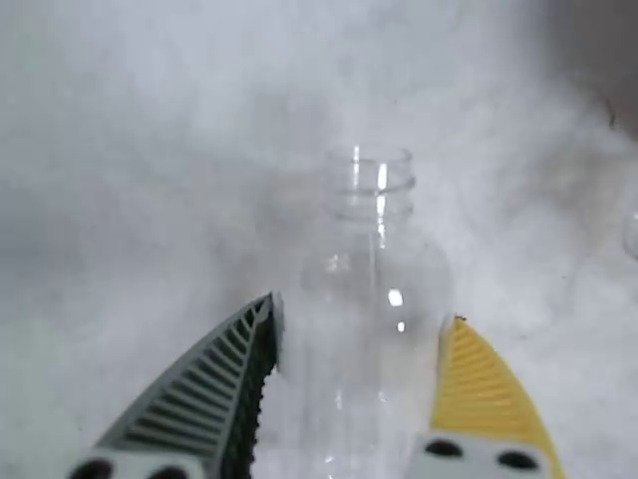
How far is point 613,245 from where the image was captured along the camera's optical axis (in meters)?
0.13

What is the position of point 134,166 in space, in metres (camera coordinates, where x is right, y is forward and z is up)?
(-0.052, 0.127, 0.021)

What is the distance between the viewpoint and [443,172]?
5.01 inches

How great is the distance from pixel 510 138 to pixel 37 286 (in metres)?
0.14

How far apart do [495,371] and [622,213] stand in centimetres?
6.7

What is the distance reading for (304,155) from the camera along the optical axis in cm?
12.6

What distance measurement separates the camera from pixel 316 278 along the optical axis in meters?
0.12

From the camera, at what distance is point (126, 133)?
0.408 ft

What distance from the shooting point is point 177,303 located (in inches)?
5.39

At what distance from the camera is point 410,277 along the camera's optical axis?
123mm

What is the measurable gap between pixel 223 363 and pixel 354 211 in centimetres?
5.2

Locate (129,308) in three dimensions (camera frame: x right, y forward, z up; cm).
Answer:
(-5.8, 13.8, -2.1)

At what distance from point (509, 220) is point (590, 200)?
0.02m

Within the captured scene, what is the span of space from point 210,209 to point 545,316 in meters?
0.11

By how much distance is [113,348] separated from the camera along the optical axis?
141 millimetres

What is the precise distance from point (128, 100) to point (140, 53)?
1.3 cm

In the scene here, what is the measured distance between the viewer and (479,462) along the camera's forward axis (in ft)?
0.24

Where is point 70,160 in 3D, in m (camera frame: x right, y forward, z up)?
(-0.070, 0.126, 0.022)
